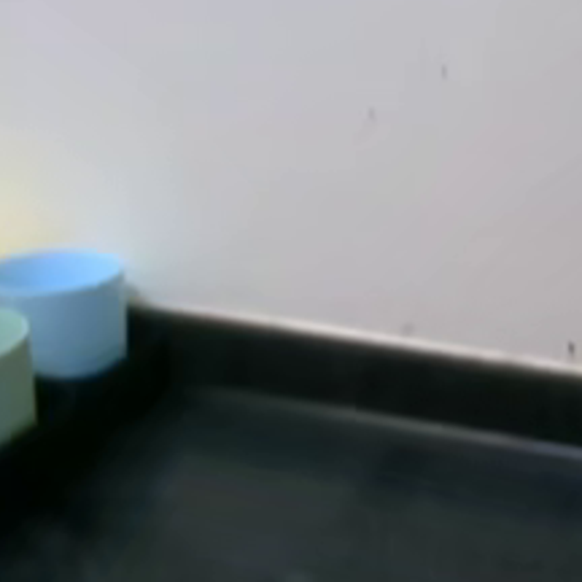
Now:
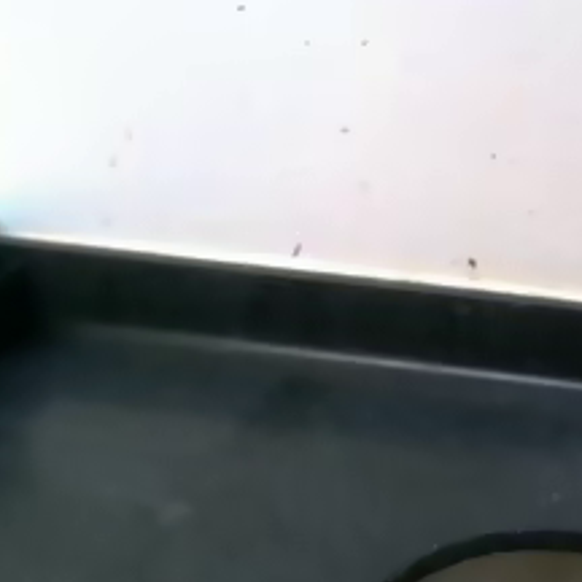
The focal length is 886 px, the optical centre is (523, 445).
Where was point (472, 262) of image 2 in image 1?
[571, 347]
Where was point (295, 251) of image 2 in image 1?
[405, 331]
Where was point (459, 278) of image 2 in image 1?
[558, 361]
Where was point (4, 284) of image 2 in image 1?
[148, 356]
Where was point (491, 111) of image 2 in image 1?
out of view
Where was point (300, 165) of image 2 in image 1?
[416, 255]
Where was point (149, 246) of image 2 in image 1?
[274, 320]
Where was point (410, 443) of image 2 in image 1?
[509, 522]
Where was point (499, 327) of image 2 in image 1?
out of view
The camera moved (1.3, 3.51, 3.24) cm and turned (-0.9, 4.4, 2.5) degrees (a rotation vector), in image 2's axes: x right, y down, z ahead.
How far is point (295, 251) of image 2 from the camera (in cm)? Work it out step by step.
Match in image 1: (405, 331)
Lens distortion: small
Corrected for the turn = (405, 331) rotated by (0.9, -4.4, -2.5) degrees = (329, 322)
Shift in y = 322 − 251 = 71 px
Pixels from centre = 322 − 445 = -123 px
Depth = (focal length × move down − pixels from centre × move ahead) ÷ shift = (886 × 3.51 − (-123) × 3.24) ÷ 71 = (3109.86 − (-398.52)) ÷ 71 = 3508.38 ÷ 71 = 49.4 cm
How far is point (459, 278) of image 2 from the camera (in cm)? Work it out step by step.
Match in image 1: (558, 361)
Lens distortion: small
Corrected for the turn = (558, 361) rotated by (0.9, -4.4, -2.5) degrees = (486, 347)
Shift in y = 347 − 278 = 69 px
Pixels from centre = 347 − 445 = -98 px
Depth = (focal length × move down − pixels from centre × move ahead) ÷ shift = (886 × 3.51 − (-98) × 3.24) ÷ 69 = (3109.86 − (-317.52)) ÷ 69 = 3427.38 ÷ 69 = 49.7 cm
